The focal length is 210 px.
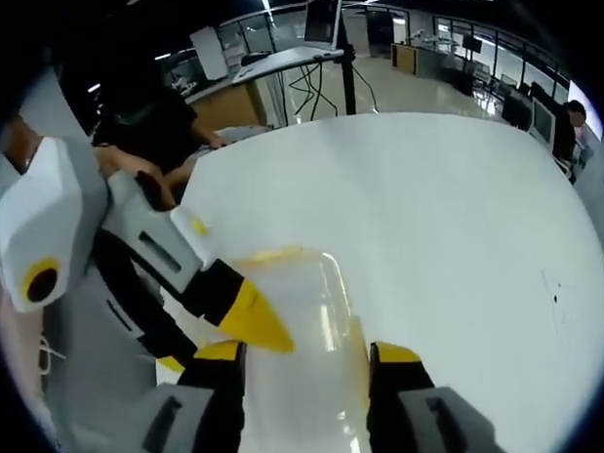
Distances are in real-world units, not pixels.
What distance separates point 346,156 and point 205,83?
1.95 metres

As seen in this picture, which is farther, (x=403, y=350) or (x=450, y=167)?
(x=450, y=167)

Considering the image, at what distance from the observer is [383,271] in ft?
0.66

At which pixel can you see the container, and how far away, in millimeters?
(299, 327), 184 millimeters

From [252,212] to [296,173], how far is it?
94mm

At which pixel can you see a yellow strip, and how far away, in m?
(269,256), 0.237 m

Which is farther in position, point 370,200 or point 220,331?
point 370,200

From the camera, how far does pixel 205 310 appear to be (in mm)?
85

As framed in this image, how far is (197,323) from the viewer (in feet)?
0.66

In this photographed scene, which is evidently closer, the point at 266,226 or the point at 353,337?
the point at 353,337

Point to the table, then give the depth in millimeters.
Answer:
(449, 209), 229 millimeters

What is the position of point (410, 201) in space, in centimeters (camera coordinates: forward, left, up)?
(24.8, -14.5, 3.6)

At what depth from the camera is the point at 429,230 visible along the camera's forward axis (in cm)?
21.7

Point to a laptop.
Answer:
(318, 23)

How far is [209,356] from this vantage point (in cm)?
7.0

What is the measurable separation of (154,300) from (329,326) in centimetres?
15.6

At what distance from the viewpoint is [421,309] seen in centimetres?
16.8

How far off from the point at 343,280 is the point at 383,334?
7.0 centimetres

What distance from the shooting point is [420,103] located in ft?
6.31

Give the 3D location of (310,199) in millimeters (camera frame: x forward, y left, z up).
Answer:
(278, -12, 37)

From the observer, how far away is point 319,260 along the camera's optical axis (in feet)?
0.73
